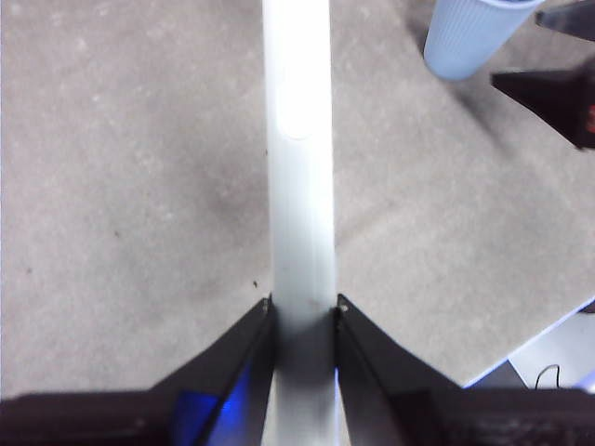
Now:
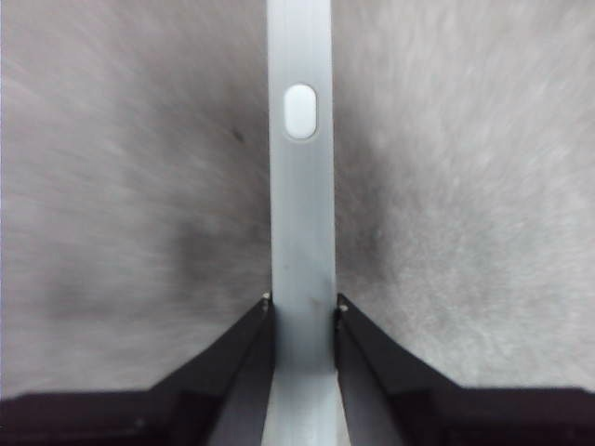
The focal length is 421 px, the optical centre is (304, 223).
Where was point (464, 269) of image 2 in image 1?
[395, 178]
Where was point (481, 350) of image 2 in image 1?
[415, 212]
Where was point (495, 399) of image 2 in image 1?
on the gripper
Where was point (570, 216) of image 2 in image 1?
[439, 137]
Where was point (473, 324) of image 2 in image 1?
[407, 201]
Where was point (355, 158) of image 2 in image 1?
hidden
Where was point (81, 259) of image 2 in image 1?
[214, 229]
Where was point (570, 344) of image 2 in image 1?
[457, 196]
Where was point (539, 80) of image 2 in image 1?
[403, 77]
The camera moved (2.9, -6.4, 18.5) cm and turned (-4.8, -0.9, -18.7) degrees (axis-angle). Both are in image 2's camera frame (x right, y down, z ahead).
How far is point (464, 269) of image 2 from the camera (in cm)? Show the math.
Same point in image 1: (395, 178)
Lens distortion: small
Without the rotation = (395, 178) rotated by (4.8, 0.9, 18.7) degrees = (418, 176)
Shift in y = 176 - 269 = -93 px
Pixels from centre = 176 - 223 = -47 px
Depth = (focal length * move down - pixels from centre * move ahead) / shift = (421 * (-6.4) - (-47) * 18.5) / (-93) = (-2694.4 - (-869.5)) / (-93) = -1824.9 / (-93) = 19.6 cm
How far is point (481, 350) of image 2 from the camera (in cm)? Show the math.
Same point in image 1: (415, 212)
Lens distortion: small
Without the rotation = (415, 212) rotated by (4.8, 0.9, 18.7) degrees = (426, 215)
Shift in y = 215 - 350 = -135 px
Pixels from centre = 215 - 223 = -8 px
Depth = (focal length * move down - pixels from centre * move ahead) / shift = (421 * (-6.4) - (-8) * 18.5) / (-135) = (-2694.4 - (-148)) / (-135) = -2546.4 / (-135) = 18.9 cm
